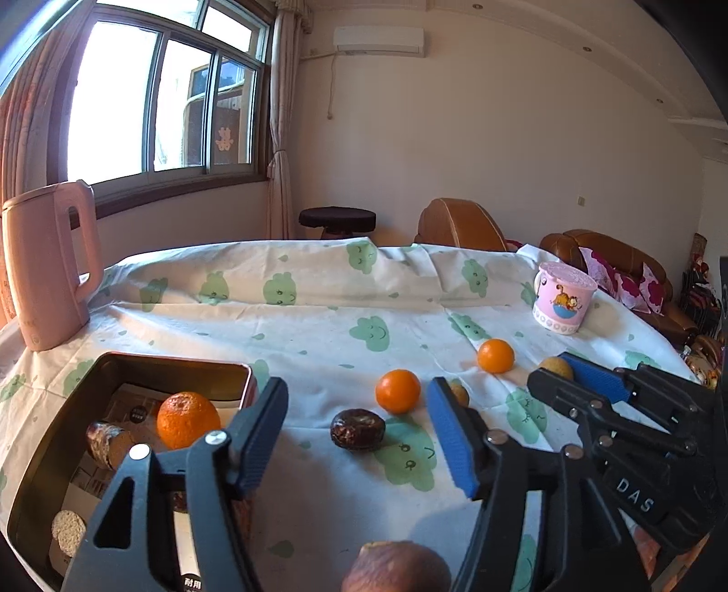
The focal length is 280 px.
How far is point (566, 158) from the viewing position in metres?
1.76

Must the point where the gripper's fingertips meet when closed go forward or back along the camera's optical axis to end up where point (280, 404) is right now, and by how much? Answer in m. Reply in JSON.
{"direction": "back", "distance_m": 0.026}

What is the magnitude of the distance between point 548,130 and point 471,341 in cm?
273.6

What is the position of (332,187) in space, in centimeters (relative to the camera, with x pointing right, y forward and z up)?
(-21.0, 232.0, 111.7)

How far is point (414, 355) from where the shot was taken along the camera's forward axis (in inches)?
10.79

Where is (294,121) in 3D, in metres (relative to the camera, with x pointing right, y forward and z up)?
(-0.566, 2.064, 1.732)

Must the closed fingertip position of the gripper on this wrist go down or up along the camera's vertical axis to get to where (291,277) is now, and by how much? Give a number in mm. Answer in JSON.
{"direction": "up", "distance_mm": 79}

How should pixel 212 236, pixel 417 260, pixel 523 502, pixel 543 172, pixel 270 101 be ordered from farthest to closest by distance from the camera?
pixel 543 172, pixel 270 101, pixel 212 236, pixel 417 260, pixel 523 502

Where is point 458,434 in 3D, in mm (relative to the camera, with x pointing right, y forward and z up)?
(34, 81, -40)

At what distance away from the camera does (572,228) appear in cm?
204.9

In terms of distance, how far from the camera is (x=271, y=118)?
1.75 metres

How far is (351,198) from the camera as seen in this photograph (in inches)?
92.40

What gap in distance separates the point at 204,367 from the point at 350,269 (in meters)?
0.24

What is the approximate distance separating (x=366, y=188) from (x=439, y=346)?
2294mm

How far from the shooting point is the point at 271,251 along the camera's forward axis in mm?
372

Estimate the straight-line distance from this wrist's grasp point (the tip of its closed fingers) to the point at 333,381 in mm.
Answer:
106

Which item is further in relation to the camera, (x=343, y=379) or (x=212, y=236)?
(x=212, y=236)

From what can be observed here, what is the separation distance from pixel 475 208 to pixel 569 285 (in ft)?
3.92

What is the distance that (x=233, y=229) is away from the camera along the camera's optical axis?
174.9cm

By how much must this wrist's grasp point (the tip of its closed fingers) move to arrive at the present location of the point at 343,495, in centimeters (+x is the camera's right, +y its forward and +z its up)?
(-0.8, 1.3, -7.7)

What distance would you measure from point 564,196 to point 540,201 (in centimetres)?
30.6

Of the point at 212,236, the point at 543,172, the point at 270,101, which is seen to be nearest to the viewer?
the point at 212,236

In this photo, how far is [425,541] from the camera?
0.12 meters

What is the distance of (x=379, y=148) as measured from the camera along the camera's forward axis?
2.11m

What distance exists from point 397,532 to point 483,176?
2581 mm

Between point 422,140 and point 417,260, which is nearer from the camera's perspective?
point 417,260
